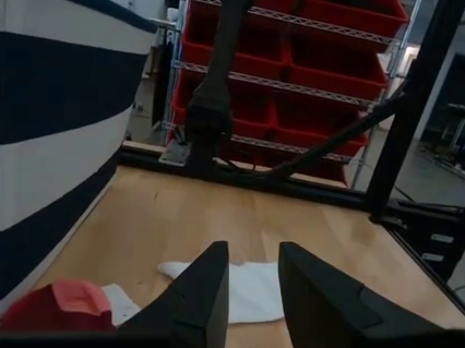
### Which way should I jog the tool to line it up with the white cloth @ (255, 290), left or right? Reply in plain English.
Looks like right.

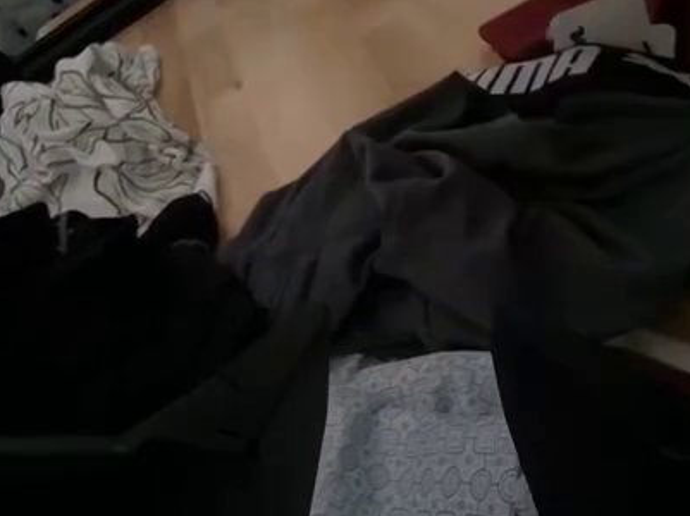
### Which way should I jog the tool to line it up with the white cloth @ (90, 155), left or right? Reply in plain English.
Looks like left.

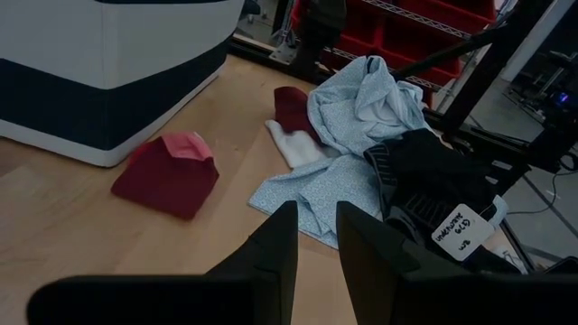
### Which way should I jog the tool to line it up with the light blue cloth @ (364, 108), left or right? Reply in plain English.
Looks like right.

